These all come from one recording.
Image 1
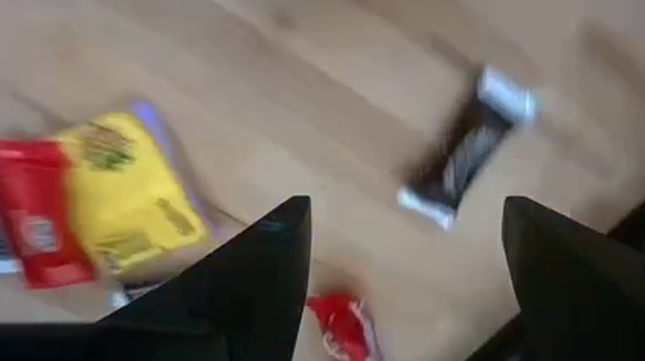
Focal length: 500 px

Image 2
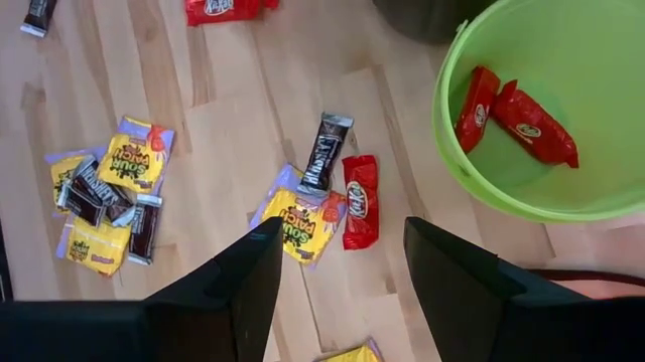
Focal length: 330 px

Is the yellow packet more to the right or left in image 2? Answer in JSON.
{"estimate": "left"}
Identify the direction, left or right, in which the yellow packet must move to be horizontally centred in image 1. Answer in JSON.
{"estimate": "right"}
